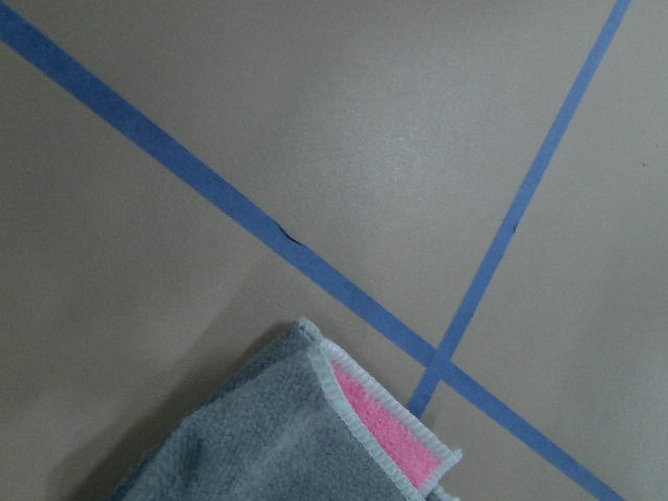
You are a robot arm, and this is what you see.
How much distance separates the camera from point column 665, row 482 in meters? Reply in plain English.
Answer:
0.317 metres or so.
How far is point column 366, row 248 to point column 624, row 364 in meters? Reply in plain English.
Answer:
My estimate is 0.197 metres.
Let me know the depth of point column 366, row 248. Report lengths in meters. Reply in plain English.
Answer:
I'd say 0.215 metres.
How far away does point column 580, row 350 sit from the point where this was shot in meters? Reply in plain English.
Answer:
Somewhere near 0.279 metres.
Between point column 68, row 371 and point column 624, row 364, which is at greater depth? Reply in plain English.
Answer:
The farther one is point column 624, row 364.
